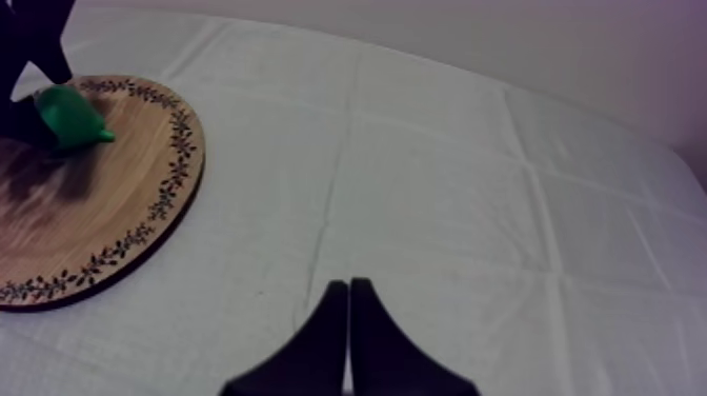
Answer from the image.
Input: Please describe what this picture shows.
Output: The picture shows a white cloth-covered surface with a decorated wooden board at the left, on which a green object sits beside a dark gripper, while further dark gripper fingers appear at the bottom edge.
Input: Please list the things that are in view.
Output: In view are a wooden board with a leafy border, a green object, a white cloth-covered surface, a pale wall, and dark gripper parts.
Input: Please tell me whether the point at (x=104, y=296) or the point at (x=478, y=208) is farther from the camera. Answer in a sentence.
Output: The point at (x=478, y=208) is deeper.
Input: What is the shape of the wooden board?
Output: The wooden board appears to be round.
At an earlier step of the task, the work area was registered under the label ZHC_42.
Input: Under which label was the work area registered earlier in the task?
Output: The work area was registered under the label ZHC_42.
